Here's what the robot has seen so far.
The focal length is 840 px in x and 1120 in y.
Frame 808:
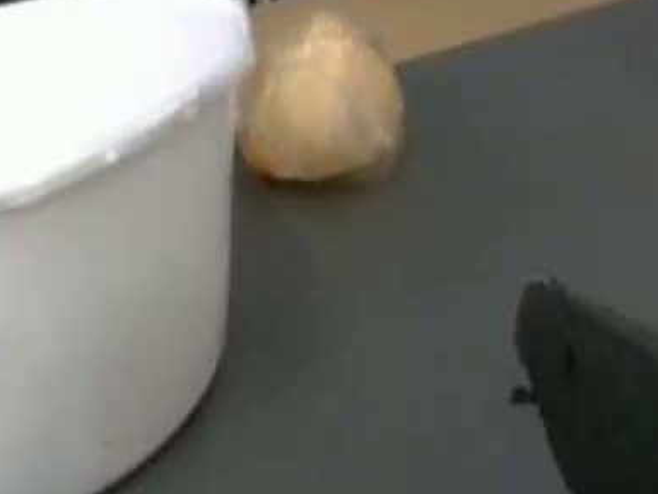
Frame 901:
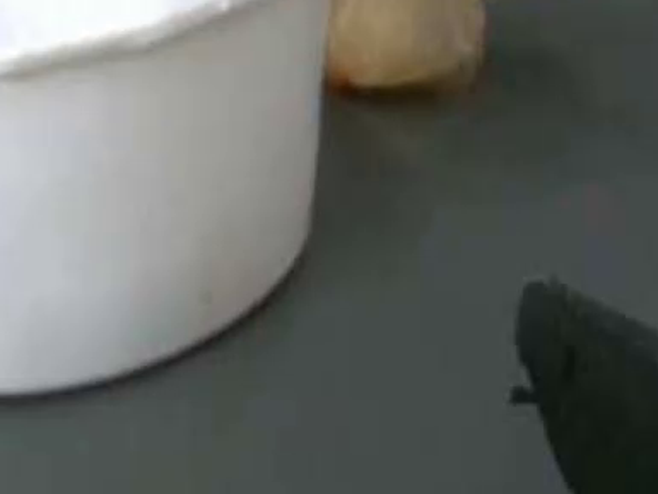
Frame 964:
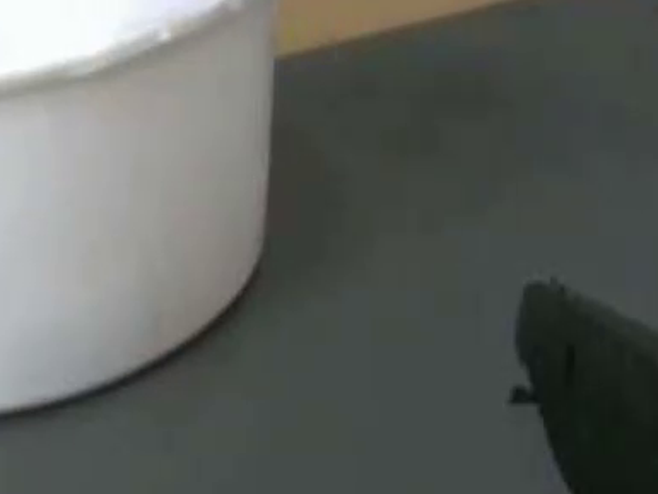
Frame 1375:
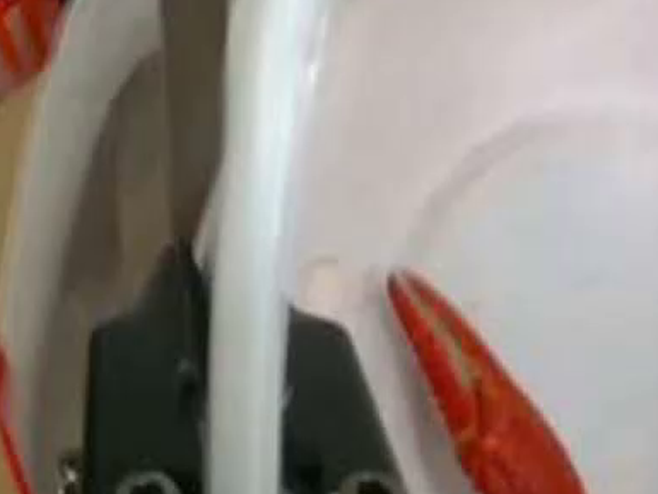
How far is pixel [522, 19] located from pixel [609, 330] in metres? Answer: 0.059 m
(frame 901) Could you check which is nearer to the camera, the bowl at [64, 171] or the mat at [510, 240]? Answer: the bowl
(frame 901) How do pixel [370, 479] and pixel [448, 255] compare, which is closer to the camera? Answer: pixel [370, 479]
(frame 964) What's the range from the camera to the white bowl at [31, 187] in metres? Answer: 0.224 m
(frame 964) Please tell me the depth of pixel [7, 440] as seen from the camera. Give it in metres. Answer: 0.249 m
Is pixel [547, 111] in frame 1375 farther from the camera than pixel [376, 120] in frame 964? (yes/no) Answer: no
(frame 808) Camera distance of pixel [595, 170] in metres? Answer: 0.409 m
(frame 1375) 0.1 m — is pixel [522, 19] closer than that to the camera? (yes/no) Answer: no
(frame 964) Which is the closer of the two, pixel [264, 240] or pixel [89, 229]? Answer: pixel [89, 229]
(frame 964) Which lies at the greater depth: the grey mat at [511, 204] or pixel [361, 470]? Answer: the grey mat at [511, 204]
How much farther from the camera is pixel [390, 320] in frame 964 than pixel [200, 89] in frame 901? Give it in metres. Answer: 0.060 m
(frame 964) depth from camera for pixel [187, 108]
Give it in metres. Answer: 0.245 m
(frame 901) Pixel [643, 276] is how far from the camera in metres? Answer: 0.292 m
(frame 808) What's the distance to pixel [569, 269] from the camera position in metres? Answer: 0.340 m
